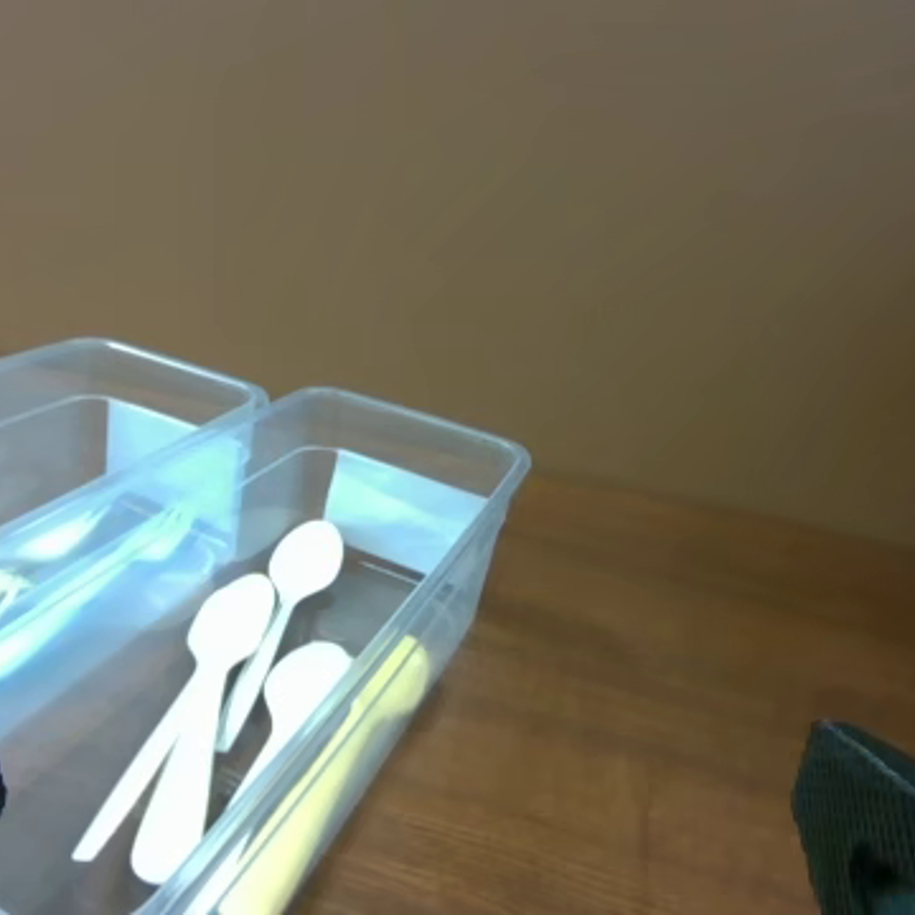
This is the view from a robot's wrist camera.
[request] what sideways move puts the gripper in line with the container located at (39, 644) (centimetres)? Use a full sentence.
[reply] To line the gripper up with the container located at (39, 644), it needs to move 15.2 centimeters left.
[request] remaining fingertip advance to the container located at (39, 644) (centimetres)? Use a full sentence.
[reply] The container located at (39, 644) lies ahead of the gripper tips, along the gripper axis, by 20.9 centimeters.
